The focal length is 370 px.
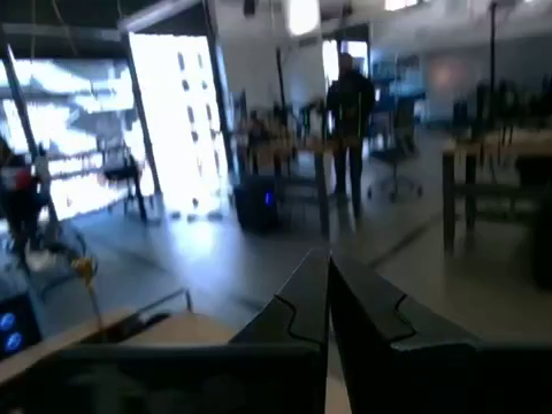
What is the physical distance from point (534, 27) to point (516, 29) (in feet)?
0.46

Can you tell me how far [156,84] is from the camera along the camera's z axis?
14.376ft

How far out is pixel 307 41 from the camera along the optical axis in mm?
4236

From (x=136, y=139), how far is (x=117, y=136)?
0.20m

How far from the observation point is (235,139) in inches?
172.93

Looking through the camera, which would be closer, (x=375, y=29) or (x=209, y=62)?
(x=375, y=29)

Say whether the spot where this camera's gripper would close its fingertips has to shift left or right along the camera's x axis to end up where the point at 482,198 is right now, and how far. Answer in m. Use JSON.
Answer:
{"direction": "right", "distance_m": 1.463}

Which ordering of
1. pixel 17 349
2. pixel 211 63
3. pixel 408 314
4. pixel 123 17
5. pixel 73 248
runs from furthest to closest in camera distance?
pixel 211 63
pixel 123 17
pixel 73 248
pixel 17 349
pixel 408 314

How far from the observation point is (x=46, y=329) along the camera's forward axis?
2578 mm

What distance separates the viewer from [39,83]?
12.379 feet

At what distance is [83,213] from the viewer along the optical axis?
14.617ft

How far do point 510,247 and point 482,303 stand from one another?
0.87 meters

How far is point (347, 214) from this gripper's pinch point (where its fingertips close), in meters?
3.98

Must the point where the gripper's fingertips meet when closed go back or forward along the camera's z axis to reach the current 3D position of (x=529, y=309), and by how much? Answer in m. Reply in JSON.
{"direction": "forward", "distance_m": 1.917}

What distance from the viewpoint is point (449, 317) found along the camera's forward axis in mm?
2078

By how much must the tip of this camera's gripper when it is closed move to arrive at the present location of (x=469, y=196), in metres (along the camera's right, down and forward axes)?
(1.399, -0.097, 2.525)

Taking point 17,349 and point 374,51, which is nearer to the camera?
point 17,349

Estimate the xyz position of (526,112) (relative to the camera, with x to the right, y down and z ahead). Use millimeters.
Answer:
(1855, -703, 2627)

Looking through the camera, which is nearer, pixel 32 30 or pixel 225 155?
pixel 32 30

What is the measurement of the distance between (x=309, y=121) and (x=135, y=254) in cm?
222.1

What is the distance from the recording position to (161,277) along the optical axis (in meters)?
3.19

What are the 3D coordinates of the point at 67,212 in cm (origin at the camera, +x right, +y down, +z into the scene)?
(-232.1, 5.7, 430.1)

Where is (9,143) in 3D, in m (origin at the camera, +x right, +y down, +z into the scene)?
(-2.566, -0.617, 3.741)

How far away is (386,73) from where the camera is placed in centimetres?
413.4

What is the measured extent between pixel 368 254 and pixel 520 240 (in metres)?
1.20

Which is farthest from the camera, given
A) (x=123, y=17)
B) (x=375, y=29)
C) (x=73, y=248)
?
(x=375, y=29)

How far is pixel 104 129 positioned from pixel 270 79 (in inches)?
77.12
